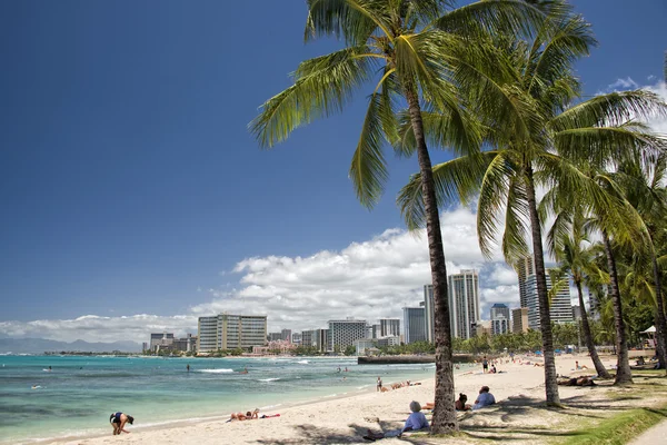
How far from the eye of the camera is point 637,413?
336 inches

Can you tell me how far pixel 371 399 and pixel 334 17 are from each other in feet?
67.4

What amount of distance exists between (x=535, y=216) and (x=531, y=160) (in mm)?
1298

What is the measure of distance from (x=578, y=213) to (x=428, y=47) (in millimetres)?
5625

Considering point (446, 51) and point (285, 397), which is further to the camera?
point (285, 397)

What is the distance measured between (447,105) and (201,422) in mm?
15582

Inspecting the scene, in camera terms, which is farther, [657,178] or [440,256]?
[657,178]

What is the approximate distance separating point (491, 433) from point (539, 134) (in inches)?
204

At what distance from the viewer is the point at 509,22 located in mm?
7777

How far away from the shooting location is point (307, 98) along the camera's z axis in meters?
8.26

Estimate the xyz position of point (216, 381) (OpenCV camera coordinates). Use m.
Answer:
(-12.73, 17.19, 50.94)

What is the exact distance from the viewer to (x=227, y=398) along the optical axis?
2923 centimetres

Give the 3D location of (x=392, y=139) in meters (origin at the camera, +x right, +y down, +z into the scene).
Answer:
(1.25, -1.74, 9.84)

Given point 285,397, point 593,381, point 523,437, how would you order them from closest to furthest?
point 523,437 < point 593,381 < point 285,397

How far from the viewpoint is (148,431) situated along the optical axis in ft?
51.0

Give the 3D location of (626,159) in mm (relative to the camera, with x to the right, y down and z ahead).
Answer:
(6358, -1363, 10188)

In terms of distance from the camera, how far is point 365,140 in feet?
30.3

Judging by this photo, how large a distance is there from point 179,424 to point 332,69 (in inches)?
595

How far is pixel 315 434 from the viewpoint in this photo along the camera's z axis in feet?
38.6

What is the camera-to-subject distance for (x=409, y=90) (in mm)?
7953

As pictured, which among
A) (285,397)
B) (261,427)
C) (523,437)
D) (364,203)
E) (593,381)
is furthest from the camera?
(285,397)

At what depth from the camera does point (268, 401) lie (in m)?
27.6
